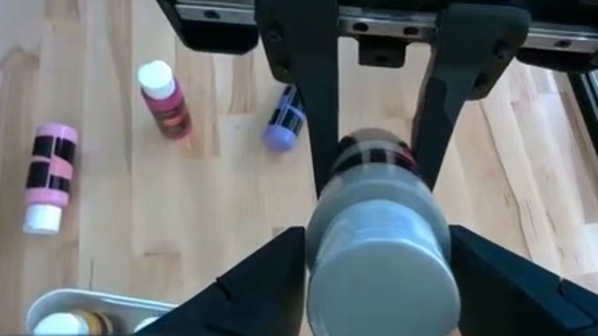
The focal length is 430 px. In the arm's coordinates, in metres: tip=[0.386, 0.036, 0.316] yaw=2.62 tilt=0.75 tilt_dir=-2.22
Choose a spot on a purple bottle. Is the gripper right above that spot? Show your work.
Purple bottle: at (288, 116)
Where the gripper would land: (385, 247)
Gap right in the picture ≈ -0.035 m
Gap up in the picture ≈ 0.197 m
Picture right, in the arm's axes = (cos(yaw), sin(yaw)) = (cos(2.62), sin(2.62)) = (-0.867, 0.498)
Picture up, in the arm's axes = (-sin(yaw), cos(yaw)) = (-0.498, -0.867)
Move = gap right × picture right + gap up × picture up = -0.035 × (-0.867, 0.498) + 0.197 × (-0.498, -0.867) = (-0.068, -0.188) m
New position = tip + move = (0.386, 0.036) + (-0.068, -0.188) = (0.318, -0.152) m
Length of the move = √((-0.068)² + (-0.188)²) = 0.200 m
Lined up (within 0.02 m)? 0.200 ≥ 0.02, so no
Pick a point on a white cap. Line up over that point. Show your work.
White cap: at (44, 215)
Where the gripper would land: (385, 247)
Gap right in the picture ≈ -0.242 m
Gap up in the picture ≈ 0.082 m
Picture right, in the arm's axes = (cos(yaw), sin(yaw)) = (cos(2.62), sin(2.62)) = (-0.867, 0.498)
Picture up, in the arm's axes = (-sin(yaw), cos(yaw)) = (-0.498, -0.867)
Move = gap right × picture right + gap up × picture up = -0.242 × (-0.867, 0.498) + 0.082 × (-0.498, -0.867) = (0.169, -0.192) m
New position = tip + move = (0.386, 0.036) + (0.169, -0.192) = (0.555, -0.156) m
Length of the move = √(0.169² + (-0.192)²) = 0.256 m
Lined up to begin with (within 0.02 m)? 0.256 ≥ 0.02, so no
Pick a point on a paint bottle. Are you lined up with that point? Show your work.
Paint bottle: at (162, 92)
Where the gripper would land: (385, 247)
Gap right in the picture ≈ -0.141 m
Gap up in the picture ≈ 0.179 m
Picture right, in the arm's axes = (cos(yaw), sin(yaw)) = (cos(2.62), sin(2.62)) = (-0.867, 0.498)
Picture up, in the arm's axes = (-sin(yaw), cos(yaw)) = (-0.498, -0.867)
Move = gap right × picture right + gap up × picture up = -0.141 × (-0.867, 0.498) + 0.179 × (-0.498, -0.867) = (0.033, -0.225) m
New position = tip + move = (0.386, 0.036) + (0.033, -0.225) = (0.419, -0.189) m
Length of the move = √(0.033² + (-0.225)²) = 0.227 m
Lined up (within 0.02 m)? 0.227 ≥ 0.02, so no
